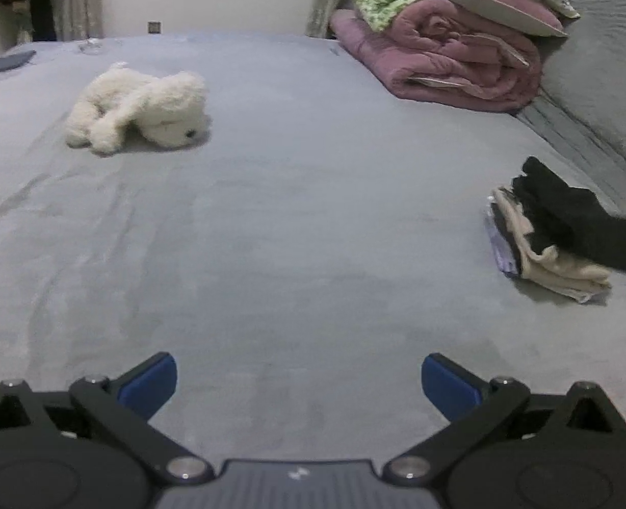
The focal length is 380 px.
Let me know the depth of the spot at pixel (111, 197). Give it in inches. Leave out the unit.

18.7

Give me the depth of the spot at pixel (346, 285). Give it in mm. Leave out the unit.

422

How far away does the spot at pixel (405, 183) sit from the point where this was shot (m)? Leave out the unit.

0.613

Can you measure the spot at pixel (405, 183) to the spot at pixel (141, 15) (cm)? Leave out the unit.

223.3

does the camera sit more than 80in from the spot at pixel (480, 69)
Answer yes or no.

No

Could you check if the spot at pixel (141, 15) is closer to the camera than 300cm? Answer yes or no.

Yes

